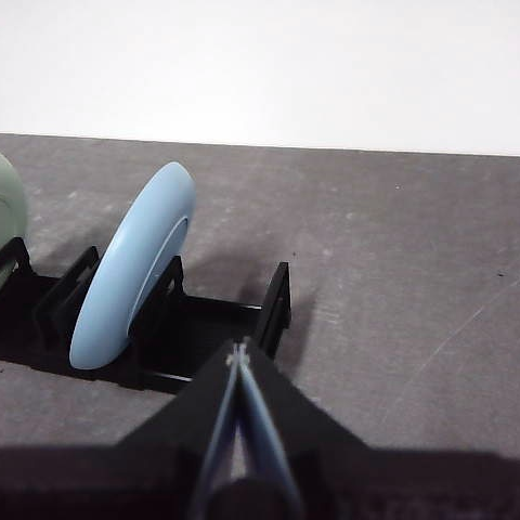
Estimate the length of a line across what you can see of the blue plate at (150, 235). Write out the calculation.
Actual size ≈ 18.2 cm
Edges: (76, 368), (187, 171)
Size in pixels = √((187 - 76)² + (368 - 171)²) = 226 px
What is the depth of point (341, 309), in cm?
50.8
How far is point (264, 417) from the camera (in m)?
0.089
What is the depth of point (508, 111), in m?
0.700
